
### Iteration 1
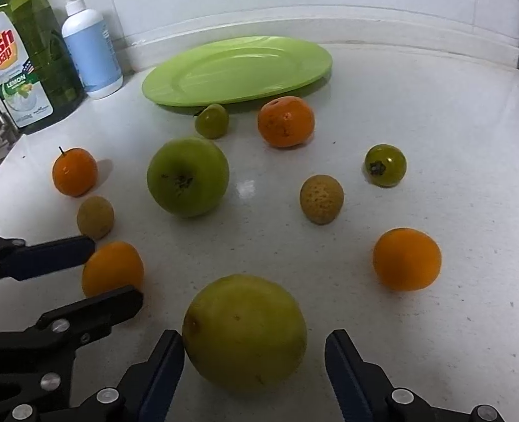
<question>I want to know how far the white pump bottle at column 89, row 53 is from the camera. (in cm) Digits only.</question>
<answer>32.8</answer>
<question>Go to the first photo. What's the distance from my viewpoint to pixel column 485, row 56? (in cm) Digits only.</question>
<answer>40.5</answer>

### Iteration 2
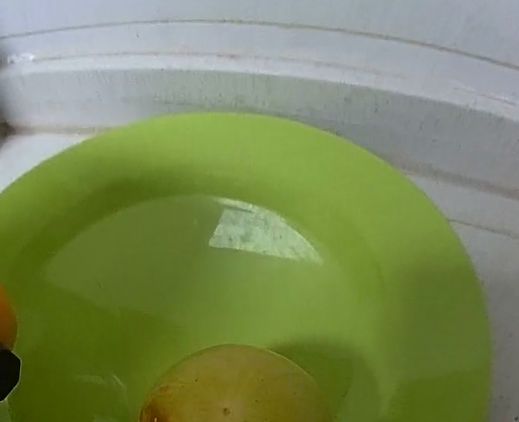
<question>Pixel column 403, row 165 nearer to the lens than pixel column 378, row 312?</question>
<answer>no</answer>
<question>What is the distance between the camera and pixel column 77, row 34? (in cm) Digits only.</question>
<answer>23.9</answer>
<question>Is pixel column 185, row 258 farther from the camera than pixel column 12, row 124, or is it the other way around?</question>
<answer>pixel column 12, row 124</answer>

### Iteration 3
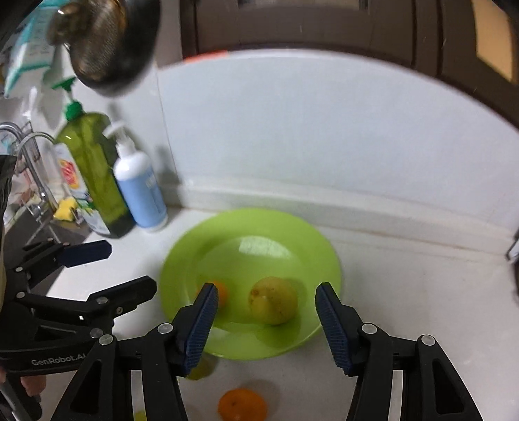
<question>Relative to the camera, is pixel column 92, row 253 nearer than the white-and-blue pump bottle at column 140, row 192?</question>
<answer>yes</answer>
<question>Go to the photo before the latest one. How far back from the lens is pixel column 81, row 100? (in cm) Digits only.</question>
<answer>25.5</answer>
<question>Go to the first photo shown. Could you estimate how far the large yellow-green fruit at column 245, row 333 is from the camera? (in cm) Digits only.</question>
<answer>9.5</answer>

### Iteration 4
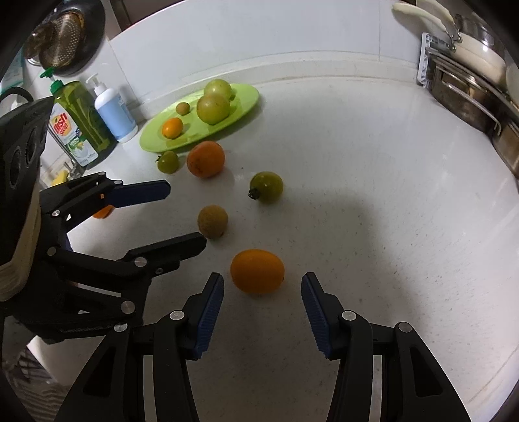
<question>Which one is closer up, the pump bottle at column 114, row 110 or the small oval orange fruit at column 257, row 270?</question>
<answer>small oval orange fruit</answer>
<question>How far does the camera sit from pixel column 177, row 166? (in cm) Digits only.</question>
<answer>23.4</answer>
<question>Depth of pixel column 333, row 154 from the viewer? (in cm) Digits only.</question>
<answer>20.3</answer>
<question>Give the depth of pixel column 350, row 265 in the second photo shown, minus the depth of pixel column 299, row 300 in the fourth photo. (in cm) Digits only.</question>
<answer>4.5</answer>

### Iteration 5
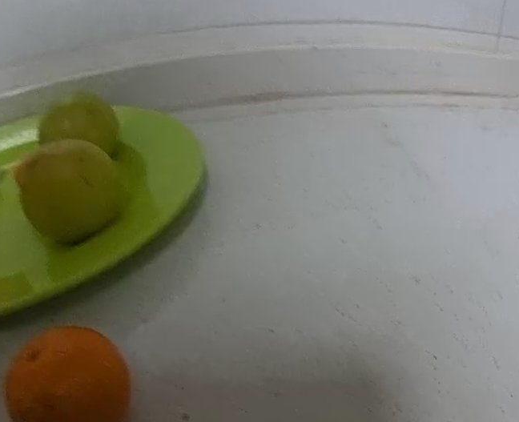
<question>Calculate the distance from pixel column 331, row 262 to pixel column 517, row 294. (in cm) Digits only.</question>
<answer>9.1</answer>
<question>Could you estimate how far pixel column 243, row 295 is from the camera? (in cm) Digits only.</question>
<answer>20.7</answer>

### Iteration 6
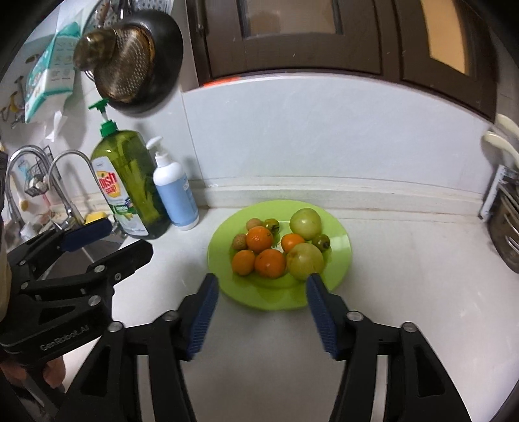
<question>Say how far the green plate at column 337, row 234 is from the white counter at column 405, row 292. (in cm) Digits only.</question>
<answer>14.5</answer>
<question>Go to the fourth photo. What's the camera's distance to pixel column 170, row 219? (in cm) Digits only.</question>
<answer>19.5</answer>
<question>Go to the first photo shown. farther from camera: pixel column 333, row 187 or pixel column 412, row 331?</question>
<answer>pixel column 333, row 187</answer>
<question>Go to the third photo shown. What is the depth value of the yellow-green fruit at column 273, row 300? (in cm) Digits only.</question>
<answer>18.0</answer>
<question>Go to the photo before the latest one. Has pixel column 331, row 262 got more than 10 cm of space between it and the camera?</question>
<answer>yes</answer>
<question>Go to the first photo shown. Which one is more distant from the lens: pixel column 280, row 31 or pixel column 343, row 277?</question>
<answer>pixel column 280, row 31</answer>
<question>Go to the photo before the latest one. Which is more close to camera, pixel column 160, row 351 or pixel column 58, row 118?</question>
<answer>pixel column 160, row 351</answer>
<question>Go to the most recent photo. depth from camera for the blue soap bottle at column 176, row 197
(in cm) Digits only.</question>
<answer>32.8</answer>
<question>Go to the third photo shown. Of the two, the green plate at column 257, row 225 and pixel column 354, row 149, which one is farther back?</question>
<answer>green plate at column 257, row 225</answer>
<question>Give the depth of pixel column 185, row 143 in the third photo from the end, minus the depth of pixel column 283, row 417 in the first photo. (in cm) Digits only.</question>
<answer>12.4</answer>
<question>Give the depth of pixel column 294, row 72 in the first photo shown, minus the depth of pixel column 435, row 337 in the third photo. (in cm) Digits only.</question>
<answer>15.7</answer>
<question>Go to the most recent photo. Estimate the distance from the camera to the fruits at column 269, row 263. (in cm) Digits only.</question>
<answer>25.5</answer>
